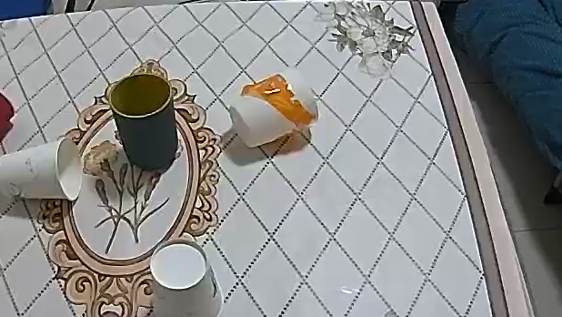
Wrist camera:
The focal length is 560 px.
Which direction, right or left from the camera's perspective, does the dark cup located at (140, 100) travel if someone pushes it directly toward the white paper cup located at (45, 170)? Left.
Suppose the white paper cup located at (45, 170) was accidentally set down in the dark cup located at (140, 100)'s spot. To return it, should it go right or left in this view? Left.
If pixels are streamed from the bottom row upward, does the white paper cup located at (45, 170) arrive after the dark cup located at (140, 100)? No.
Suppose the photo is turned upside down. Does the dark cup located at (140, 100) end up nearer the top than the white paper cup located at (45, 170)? No.
